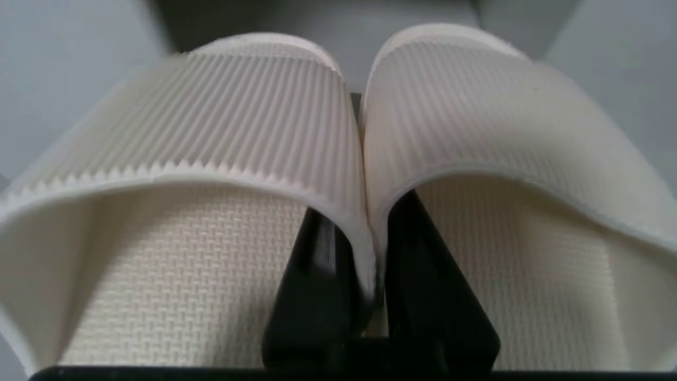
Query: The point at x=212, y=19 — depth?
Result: 29 cm.
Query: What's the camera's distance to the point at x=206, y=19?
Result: 29 cm.
